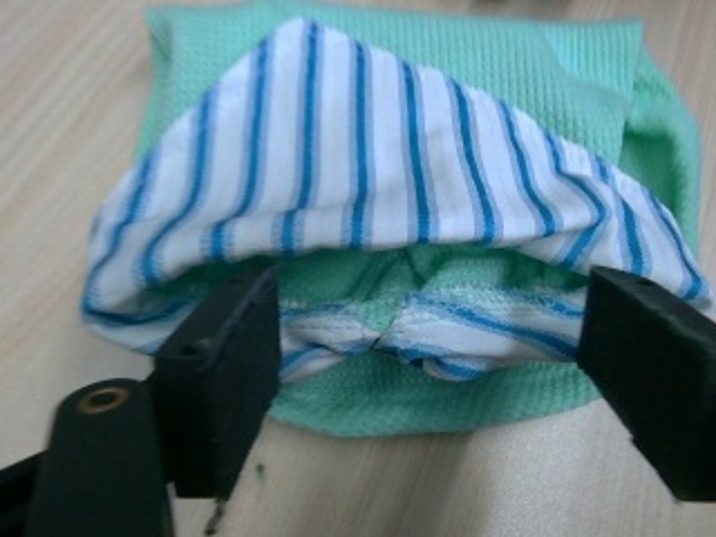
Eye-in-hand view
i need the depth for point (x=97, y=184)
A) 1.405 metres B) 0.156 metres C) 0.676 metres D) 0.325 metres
B
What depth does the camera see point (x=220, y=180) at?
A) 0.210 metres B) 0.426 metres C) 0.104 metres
C
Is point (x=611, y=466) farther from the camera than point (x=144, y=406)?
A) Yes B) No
A
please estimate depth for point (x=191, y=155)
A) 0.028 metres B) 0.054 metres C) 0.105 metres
C
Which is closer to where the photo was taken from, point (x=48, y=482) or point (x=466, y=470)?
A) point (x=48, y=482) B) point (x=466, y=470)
A
